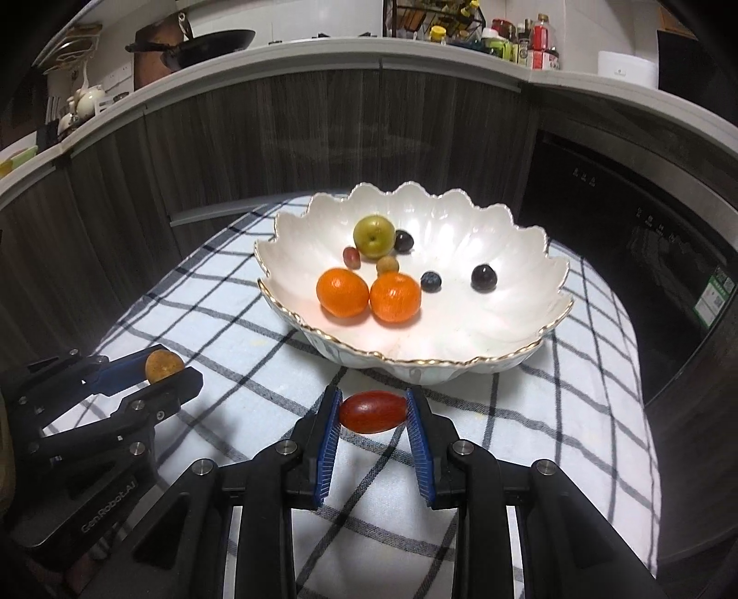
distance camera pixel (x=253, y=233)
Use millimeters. Looks like 379 millimeters.
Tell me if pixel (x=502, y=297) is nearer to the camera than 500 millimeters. Yes
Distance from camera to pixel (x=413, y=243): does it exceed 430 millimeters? No
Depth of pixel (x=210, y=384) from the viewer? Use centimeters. Somewhere near 20.1 centimeters.
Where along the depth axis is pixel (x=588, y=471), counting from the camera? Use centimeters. Around 13.9 centimeters.
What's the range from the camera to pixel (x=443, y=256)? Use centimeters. 32.7 centimeters, roughly.
